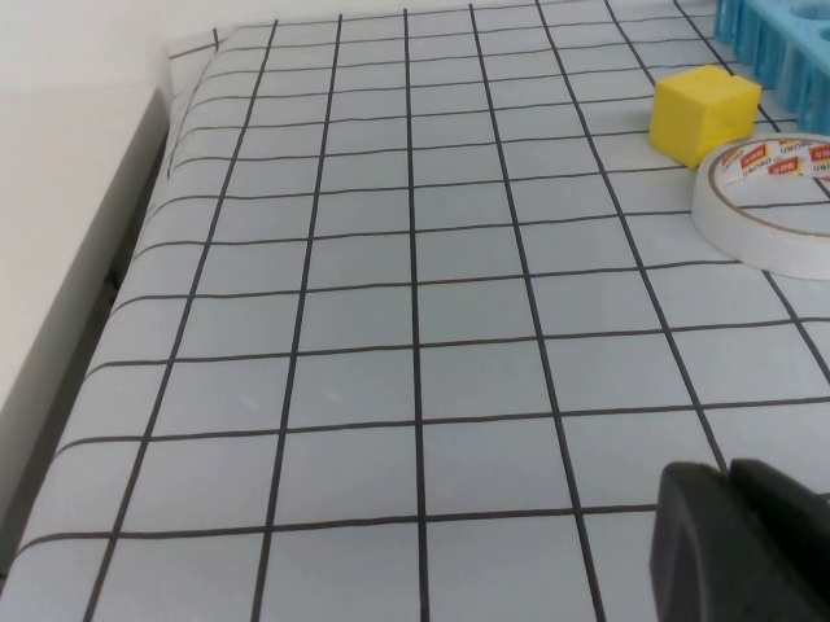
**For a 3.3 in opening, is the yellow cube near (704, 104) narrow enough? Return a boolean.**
True

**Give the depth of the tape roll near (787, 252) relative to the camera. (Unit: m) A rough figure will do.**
0.33 m.

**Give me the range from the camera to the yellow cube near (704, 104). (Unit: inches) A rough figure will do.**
15 in.

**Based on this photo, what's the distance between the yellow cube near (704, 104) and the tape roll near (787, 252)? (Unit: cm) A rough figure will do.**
9 cm.

